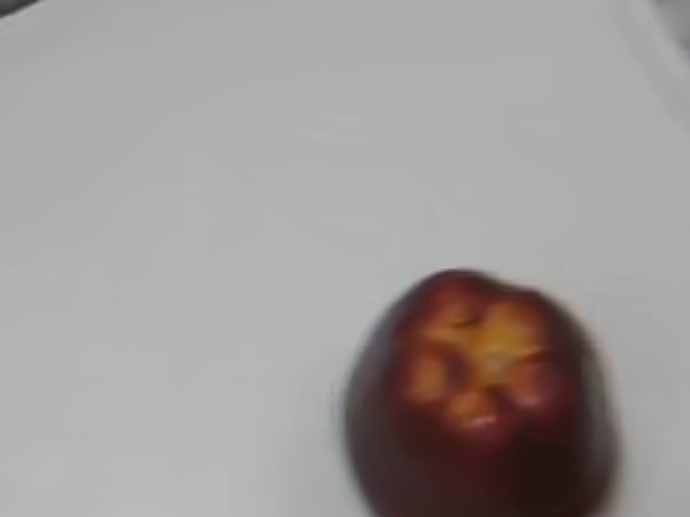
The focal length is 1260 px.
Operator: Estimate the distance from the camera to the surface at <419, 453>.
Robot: 29.5 centimeters
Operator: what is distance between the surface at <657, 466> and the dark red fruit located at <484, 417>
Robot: 8.2 centimeters
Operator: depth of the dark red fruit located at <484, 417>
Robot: 29.0 centimeters
